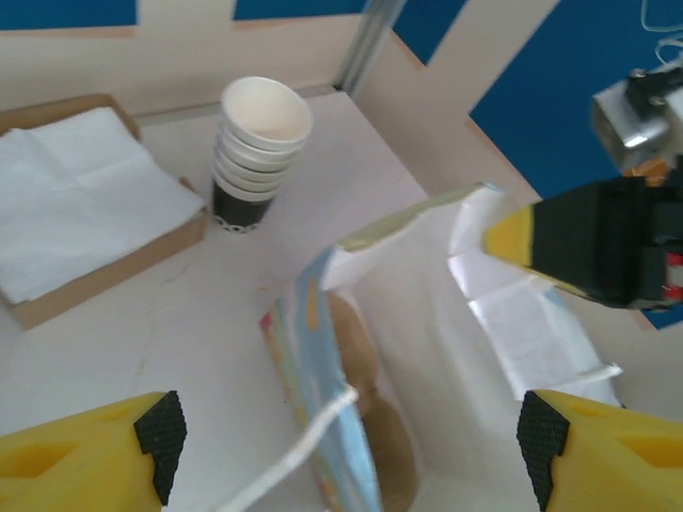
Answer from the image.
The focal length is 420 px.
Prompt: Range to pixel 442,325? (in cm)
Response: 31.7

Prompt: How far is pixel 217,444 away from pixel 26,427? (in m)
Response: 0.167

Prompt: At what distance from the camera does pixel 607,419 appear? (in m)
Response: 0.074

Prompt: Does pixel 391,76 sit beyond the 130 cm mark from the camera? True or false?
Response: False

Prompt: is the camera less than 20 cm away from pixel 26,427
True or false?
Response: False

